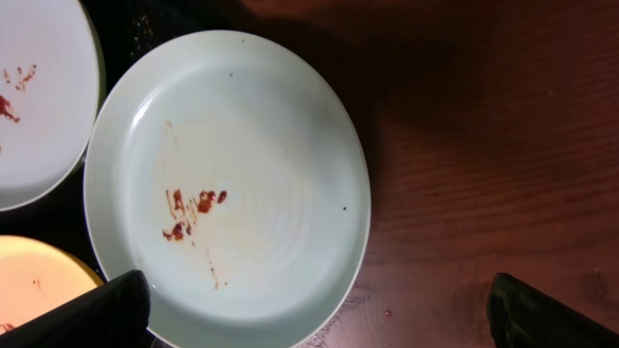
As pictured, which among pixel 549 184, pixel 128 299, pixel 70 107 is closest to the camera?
pixel 128 299

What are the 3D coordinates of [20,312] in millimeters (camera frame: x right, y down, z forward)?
(-209, 101, 249)

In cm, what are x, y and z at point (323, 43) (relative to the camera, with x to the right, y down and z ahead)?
(0.9, -8.2, 21.7)

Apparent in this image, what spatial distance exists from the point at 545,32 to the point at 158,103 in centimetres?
23.3

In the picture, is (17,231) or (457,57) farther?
(17,231)

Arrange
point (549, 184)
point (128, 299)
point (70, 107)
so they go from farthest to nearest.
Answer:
point (70, 107) → point (549, 184) → point (128, 299)

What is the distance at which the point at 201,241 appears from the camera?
21.3 centimetres

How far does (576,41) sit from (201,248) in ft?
0.824

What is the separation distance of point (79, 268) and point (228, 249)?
10.1cm

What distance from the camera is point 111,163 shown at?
219 millimetres

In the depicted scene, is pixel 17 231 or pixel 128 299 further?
pixel 17 231

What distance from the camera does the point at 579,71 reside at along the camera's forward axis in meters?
0.192

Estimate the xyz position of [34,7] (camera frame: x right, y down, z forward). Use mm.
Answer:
(-180, -109, 226)

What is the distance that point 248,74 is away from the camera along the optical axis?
0.193 m

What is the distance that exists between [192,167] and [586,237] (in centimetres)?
23.4

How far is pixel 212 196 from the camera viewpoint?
0.683 feet

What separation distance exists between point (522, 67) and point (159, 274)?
25.7 cm

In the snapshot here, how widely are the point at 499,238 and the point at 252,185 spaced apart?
149 millimetres

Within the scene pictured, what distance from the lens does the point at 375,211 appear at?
8.32 inches

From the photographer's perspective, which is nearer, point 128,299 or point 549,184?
point 128,299

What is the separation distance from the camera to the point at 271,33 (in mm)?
222

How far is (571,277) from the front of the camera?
0.192 meters

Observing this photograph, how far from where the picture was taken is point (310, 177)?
18.8 centimetres
